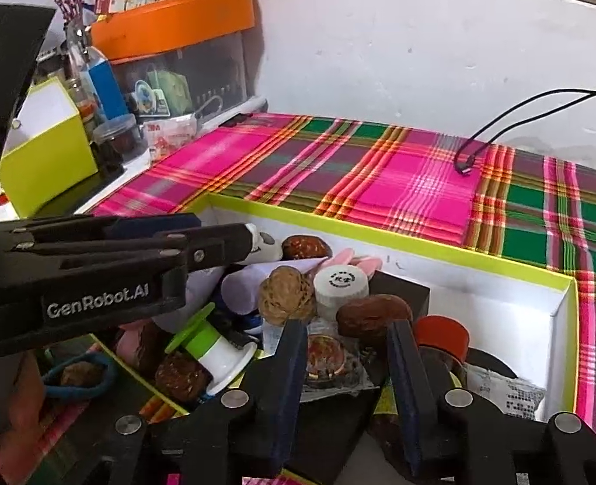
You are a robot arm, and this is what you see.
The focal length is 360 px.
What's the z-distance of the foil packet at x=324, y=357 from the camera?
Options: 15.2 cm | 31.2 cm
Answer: 15.2 cm
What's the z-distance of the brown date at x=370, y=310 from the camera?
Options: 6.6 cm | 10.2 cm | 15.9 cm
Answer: 15.9 cm
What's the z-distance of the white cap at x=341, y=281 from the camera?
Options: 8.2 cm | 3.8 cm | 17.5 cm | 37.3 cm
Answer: 17.5 cm
